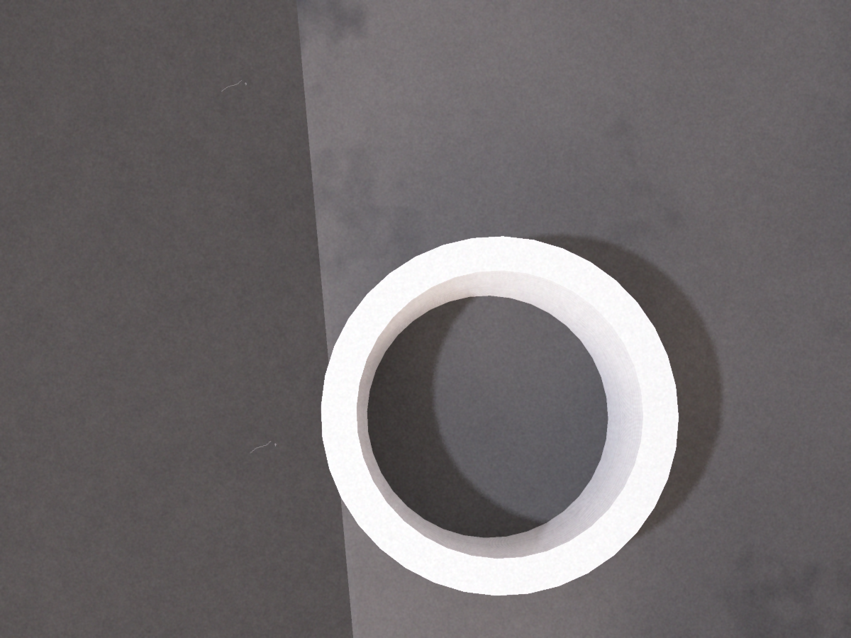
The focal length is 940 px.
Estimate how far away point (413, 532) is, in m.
0.24
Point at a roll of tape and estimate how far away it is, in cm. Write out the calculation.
Pixel: (625, 387)
Opposite edges: (340, 336), (659, 496)
Size in pixels = √((659 - 340)² + (496 - 336)²) = 357 px
Real size ≈ 9.4 cm
Depth = focal length × real size / size in pixels = 940 × 9.4 / 357 = 24.8 cm
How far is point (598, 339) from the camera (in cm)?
27.6
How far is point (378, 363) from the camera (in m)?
0.29
